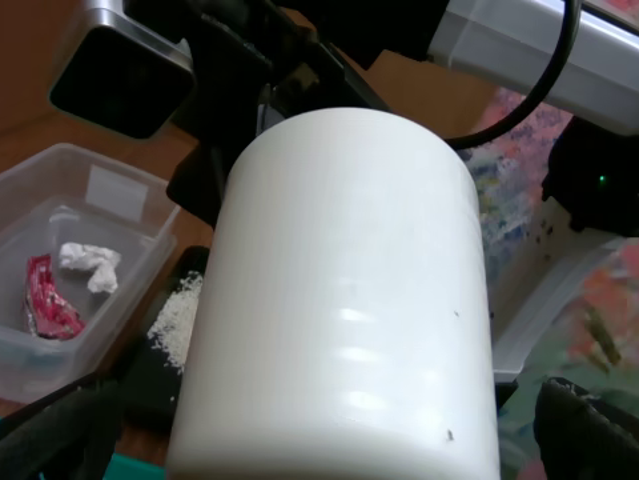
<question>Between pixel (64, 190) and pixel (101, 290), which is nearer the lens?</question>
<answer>pixel (101, 290)</answer>
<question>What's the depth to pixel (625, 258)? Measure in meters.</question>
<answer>0.979 m</answer>
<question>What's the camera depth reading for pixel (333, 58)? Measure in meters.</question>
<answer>0.173 m</answer>
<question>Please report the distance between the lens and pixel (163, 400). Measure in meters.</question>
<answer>0.467 m</answer>
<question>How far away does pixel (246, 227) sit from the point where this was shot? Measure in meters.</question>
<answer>0.088 m</answer>
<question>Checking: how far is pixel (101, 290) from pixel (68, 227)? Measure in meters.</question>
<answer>0.154 m</answer>
